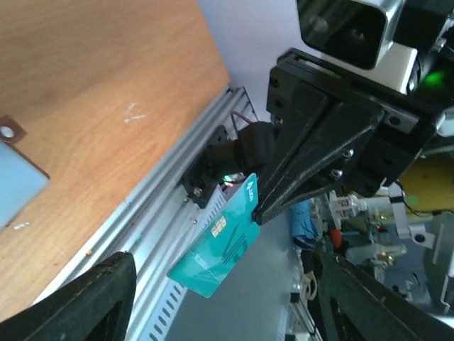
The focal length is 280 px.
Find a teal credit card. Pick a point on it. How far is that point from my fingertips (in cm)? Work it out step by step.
Where the fingertips would meet: at (226, 266), depth ≈ 9.5 cm
Teal credit card: at (202, 268), depth ≈ 12.8 cm
Ahead = object depth − fingertip depth = 12.8 − 9.5 = 3.3 cm
Right of the fingertips ≈ -1.1 cm
Down from the fingertips ≈ 1.2 cm
Distance = √(ahead² + right² + down²) = √(3.3² + (-1.1)² + 1.2²) = 3.7 cm
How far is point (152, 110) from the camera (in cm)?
42.1
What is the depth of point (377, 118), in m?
0.145
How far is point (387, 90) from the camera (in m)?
0.155
